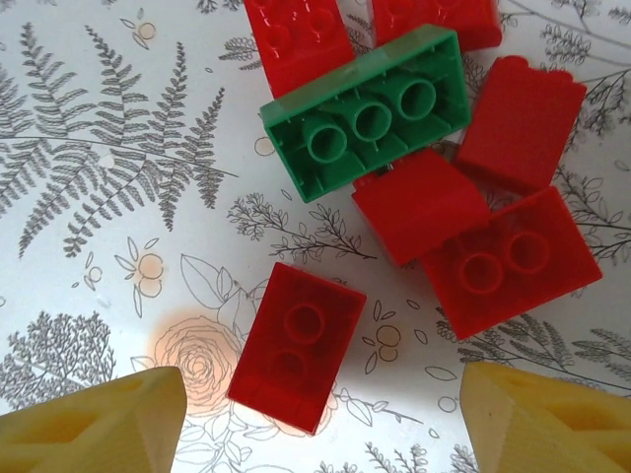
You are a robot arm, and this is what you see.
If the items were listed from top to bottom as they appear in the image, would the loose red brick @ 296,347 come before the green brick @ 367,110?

no

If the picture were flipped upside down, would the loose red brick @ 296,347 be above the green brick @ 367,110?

yes

